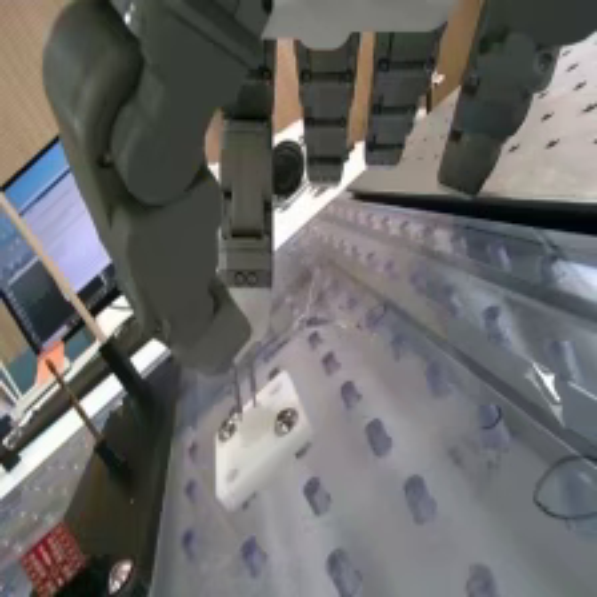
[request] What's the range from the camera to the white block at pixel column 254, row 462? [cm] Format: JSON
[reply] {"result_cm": 13.6}
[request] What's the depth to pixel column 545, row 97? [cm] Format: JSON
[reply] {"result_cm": 23.3}
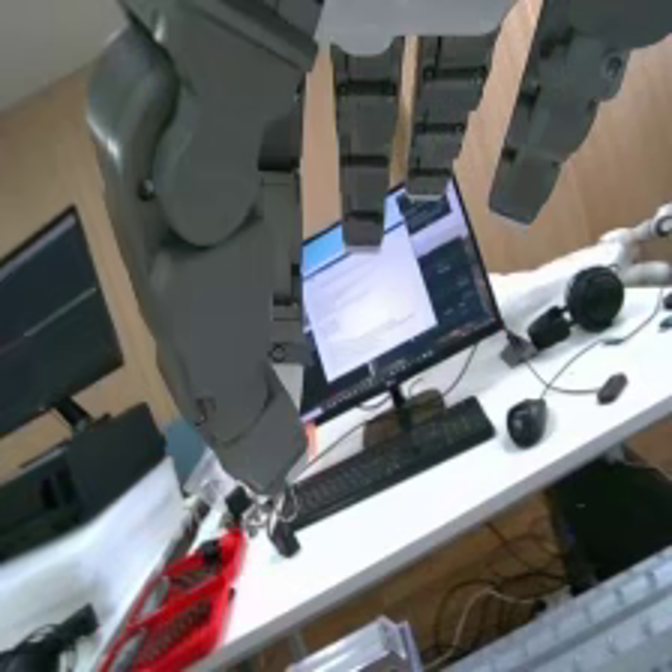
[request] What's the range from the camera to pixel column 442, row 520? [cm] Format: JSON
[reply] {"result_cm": 59.7}
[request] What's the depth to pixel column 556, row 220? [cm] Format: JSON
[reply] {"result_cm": 247.6}
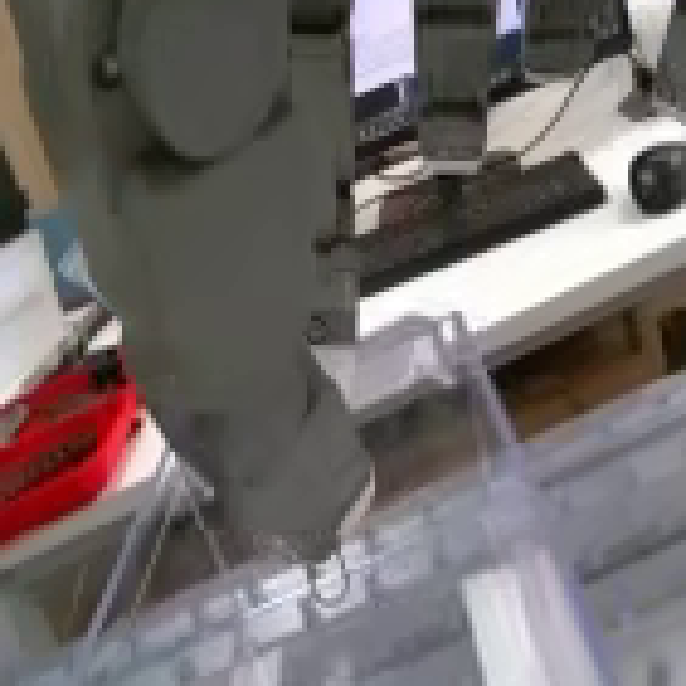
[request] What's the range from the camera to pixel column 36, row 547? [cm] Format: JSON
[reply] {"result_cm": 58.0}
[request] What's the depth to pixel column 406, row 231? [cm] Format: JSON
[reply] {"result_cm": 80.8}
